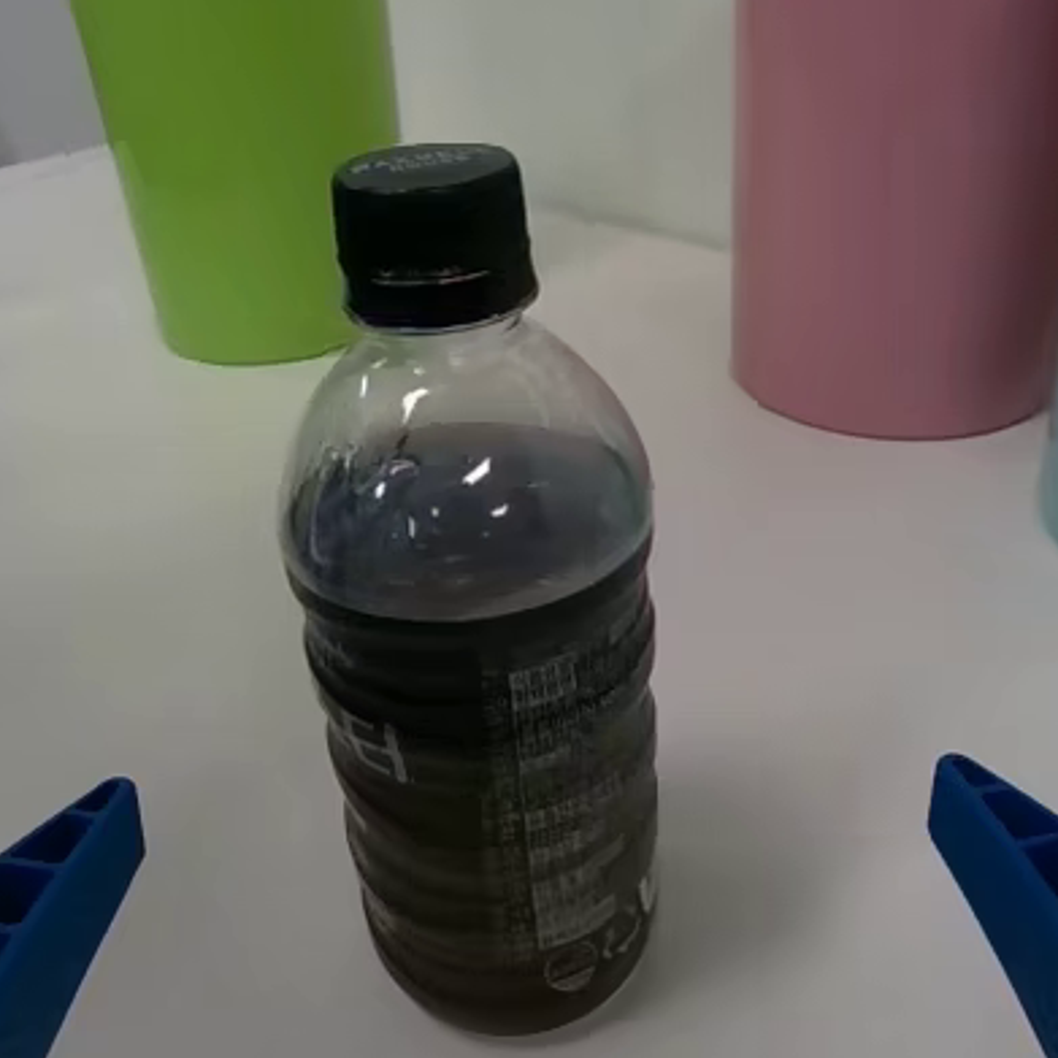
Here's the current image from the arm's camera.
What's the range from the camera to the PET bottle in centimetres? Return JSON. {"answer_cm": 17}
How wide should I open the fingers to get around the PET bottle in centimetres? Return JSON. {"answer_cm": 6}
